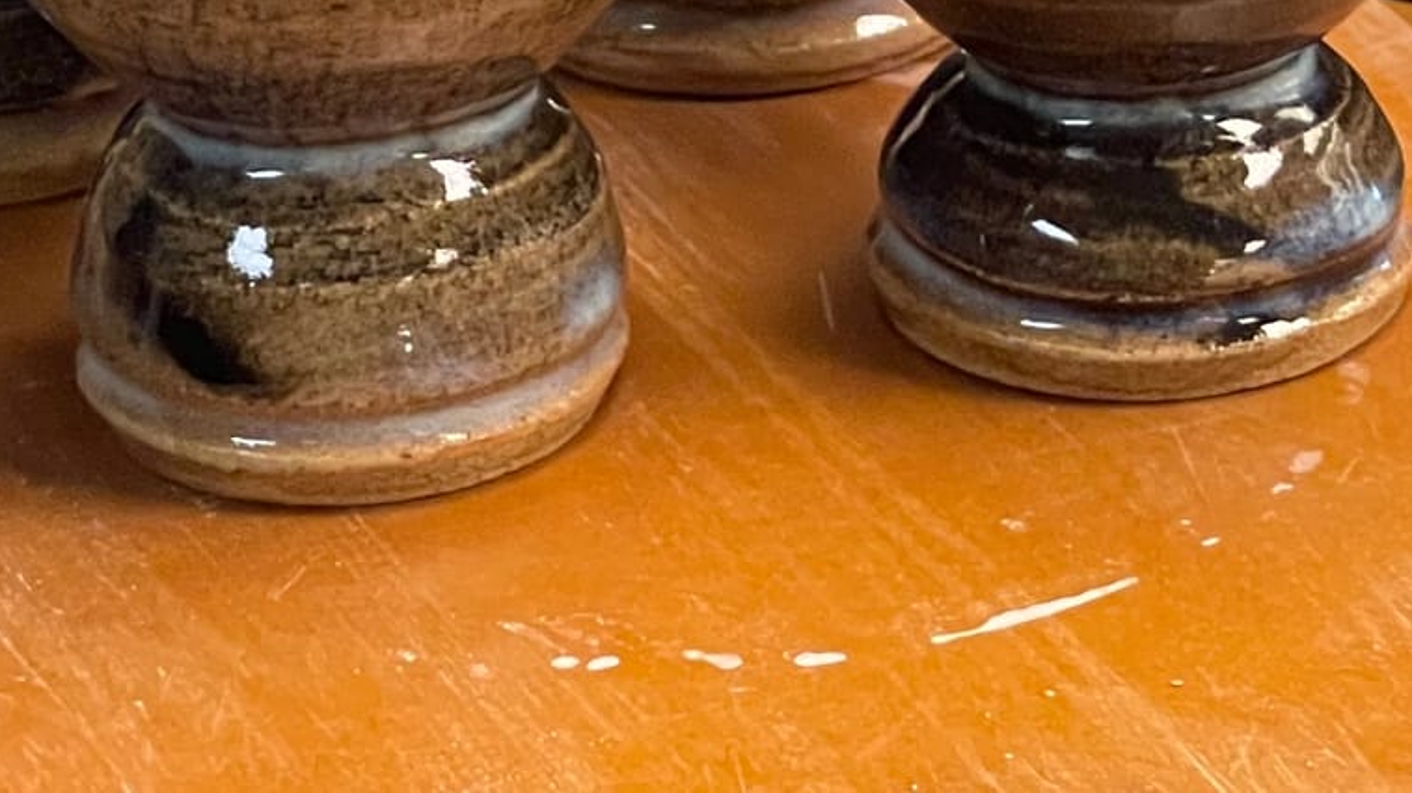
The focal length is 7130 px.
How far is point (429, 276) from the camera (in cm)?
68.5
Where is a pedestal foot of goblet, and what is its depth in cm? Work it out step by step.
Position in the image: (351, 298)
Opposite edges: (75, 321), (619, 283)
Size in pixels = √((619 − 75)² + (321 − 283)²) = 545 px
True size ≈ 5.3 cm
Distance from the camera = focal length × true size / size in pixels = 7130 × 5.3 / 545 = 69.3 cm
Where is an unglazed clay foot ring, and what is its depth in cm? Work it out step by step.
Position in the image: (1137, 332)
Opposite edges: (883, 313), (1398, 313)
Size in pixels = 1398 − 883 = 515 px
True size ≈ 5.1 cm
Distance from the camera = focal length × true size / size in pixels = 7130 × 5.1 / 515 = 70.6 cm
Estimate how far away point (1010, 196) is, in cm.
70.6
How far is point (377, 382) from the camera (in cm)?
68.4
